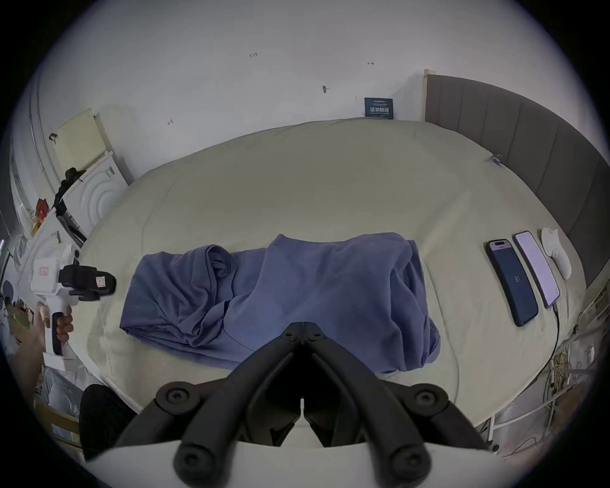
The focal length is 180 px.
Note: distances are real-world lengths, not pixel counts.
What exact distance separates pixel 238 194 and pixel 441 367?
0.45m

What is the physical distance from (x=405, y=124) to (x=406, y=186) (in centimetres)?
62.1

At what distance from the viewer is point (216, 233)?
0.30m

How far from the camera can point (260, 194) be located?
359 millimetres

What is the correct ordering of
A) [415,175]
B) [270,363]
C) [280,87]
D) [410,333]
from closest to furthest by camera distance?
[270,363], [410,333], [415,175], [280,87]

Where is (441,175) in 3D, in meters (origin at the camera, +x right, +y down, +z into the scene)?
(0.311, -0.159, 0.317)

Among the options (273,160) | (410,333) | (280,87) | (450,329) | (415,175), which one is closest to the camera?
(410,333)

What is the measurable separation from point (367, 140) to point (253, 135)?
0.63 metres

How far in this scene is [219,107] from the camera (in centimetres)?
76.5

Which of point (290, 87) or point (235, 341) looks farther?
point (290, 87)

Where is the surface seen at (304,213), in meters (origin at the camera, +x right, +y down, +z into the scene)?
(-0.002, -0.052, 0.297)

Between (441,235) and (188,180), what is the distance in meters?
0.70

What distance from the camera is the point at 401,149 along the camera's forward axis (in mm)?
425

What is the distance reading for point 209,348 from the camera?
0.494ft

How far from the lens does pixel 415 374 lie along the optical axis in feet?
0.42

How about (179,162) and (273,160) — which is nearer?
(273,160)

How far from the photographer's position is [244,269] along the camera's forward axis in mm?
202

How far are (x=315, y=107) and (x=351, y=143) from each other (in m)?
0.55

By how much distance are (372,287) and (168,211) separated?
1.667 ft

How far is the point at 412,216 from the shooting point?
0.26m

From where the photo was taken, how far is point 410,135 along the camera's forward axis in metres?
0.51

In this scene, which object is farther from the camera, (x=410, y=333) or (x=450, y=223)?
(x=450, y=223)

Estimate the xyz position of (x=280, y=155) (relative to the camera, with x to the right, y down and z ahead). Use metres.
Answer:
(-0.076, -0.268, 0.499)
